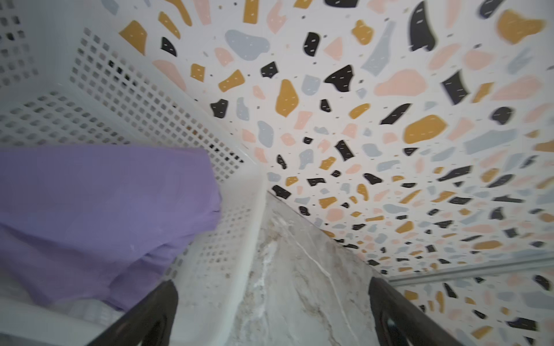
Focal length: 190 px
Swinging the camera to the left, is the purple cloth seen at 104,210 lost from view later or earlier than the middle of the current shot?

later

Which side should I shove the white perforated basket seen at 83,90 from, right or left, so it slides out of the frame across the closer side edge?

right

